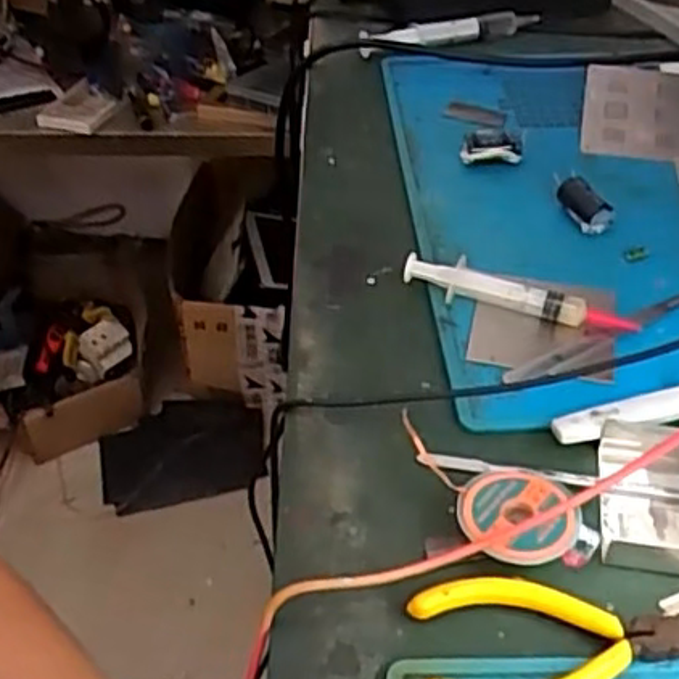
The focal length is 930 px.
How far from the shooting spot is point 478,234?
1.692 ft

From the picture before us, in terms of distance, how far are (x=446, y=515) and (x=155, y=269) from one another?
4.156 ft

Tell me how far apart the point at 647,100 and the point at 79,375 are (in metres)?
1.00

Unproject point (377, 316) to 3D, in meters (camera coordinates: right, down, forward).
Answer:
(0.019, -0.011, 0.453)

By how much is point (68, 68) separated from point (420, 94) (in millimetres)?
661

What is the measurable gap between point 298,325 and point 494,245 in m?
0.13

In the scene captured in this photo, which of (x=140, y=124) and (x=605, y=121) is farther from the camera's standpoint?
(x=140, y=124)

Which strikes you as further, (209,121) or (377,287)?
(209,121)

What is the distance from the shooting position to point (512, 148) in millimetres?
541

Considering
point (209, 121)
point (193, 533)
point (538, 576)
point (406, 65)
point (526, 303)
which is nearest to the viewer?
point (538, 576)

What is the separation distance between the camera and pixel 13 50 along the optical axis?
116.6 cm

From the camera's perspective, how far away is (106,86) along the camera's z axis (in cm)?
110.0

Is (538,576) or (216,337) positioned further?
(216,337)

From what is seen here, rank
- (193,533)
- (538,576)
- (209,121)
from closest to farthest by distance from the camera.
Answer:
1. (538,576)
2. (209,121)
3. (193,533)

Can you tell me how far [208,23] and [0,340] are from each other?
0.55 m

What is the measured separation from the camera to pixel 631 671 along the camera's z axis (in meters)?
0.31

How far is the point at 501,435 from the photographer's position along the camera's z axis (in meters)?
0.40

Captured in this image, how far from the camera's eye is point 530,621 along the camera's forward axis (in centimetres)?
33.0

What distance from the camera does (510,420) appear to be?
0.40 metres

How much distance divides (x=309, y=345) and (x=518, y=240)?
0.15m

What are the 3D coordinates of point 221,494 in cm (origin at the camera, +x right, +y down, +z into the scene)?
(-16.4, 21.5, 128.5)

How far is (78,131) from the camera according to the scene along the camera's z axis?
1.03 meters

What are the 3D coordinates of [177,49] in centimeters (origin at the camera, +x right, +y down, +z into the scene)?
(-19.0, -34.1, 109.0)
